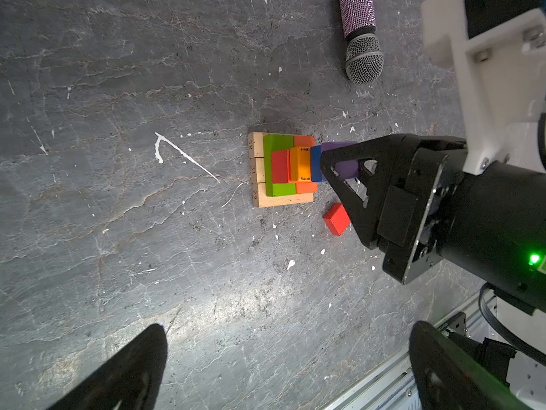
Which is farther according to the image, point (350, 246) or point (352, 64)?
point (350, 246)

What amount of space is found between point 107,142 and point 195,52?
0.366 feet

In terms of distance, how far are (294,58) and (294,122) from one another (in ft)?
0.234

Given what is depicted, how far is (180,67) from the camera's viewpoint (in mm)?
236

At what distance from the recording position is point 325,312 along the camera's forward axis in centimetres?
34.2

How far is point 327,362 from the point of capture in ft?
1.140

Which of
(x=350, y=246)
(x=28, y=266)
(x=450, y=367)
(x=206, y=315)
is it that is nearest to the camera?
(x=450, y=367)

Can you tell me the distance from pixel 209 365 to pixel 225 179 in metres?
0.176

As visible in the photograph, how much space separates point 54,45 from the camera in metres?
0.193

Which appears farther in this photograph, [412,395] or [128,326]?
[412,395]

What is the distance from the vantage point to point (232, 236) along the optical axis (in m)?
0.270

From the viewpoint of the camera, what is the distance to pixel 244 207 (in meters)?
0.275

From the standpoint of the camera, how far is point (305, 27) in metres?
0.304

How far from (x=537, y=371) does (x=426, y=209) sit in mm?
440

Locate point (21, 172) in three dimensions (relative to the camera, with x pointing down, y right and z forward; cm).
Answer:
(-2.1, -17.6, 18.9)

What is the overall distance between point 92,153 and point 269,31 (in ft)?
0.703

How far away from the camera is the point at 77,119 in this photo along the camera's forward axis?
0.202 meters

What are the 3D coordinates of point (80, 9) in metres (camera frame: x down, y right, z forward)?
(-0.141, -0.148, 0.199)

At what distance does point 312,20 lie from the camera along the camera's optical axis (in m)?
0.310

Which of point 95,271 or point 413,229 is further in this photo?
point 95,271

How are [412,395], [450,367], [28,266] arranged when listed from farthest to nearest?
[412,395] → [28,266] → [450,367]

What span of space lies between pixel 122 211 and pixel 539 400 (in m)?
0.553

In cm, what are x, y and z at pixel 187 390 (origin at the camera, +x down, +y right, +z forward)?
(16.6, -8.1, 25.4)
